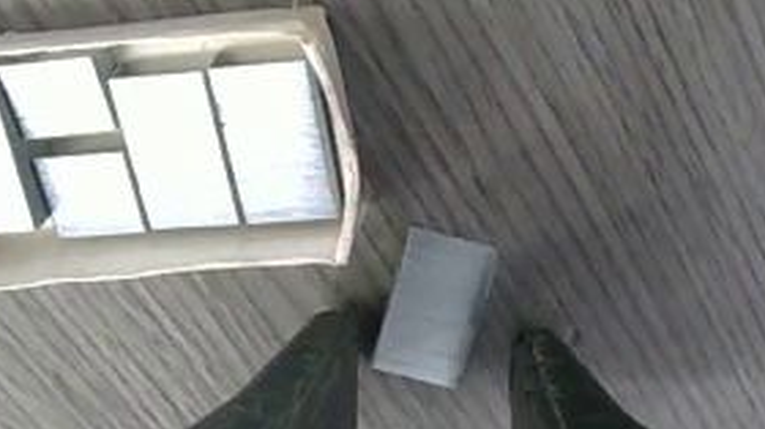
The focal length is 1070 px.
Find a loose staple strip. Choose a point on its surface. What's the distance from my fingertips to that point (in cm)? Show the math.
Where the fingertips would meet: pixel (429, 344), depth ≈ 14.9 cm
Loose staple strip: pixel (438, 307), depth ≈ 14.8 cm
Forward = object depth - fingertip depth = 14.8 - 14.9 = -0.1 cm
Right of the fingertips ≈ 0.1 cm
Down from the fingertips ≈ -0.5 cm
Distance = √(forward² + right² + down²) = √((-0.1)² + 0.1² + (-0.5)²) = 0.5 cm
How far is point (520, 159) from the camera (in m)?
0.136
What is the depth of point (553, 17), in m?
0.126
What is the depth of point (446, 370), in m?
0.153
